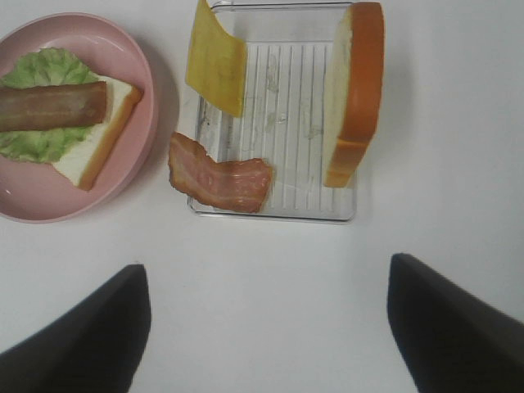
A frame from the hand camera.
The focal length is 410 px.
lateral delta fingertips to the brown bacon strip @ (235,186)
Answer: From here, 1.8 centimeters to the left.
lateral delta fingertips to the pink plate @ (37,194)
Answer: From here, 20.7 centimeters to the left.
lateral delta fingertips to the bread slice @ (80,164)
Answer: From here, 15.8 centimeters to the left.
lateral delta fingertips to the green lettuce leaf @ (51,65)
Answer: From here, 19.3 centimeters to the left.
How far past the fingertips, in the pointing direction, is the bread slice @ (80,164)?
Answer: 25.5 centimeters.
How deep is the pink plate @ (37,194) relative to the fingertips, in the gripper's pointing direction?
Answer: 26.4 centimeters or so.
